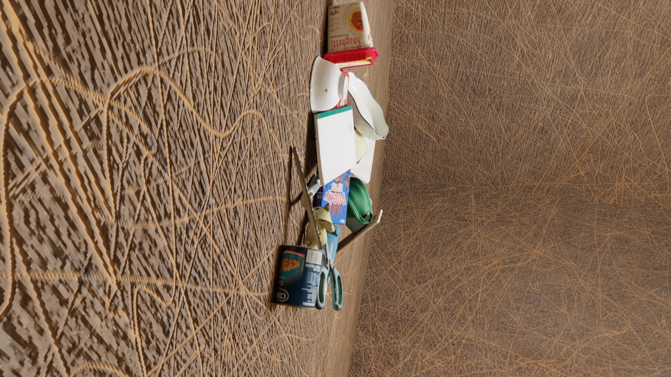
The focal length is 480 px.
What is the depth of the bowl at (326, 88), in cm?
100.2
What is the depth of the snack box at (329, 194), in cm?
116.4
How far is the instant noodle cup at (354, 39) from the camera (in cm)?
105.9
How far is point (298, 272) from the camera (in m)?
0.850
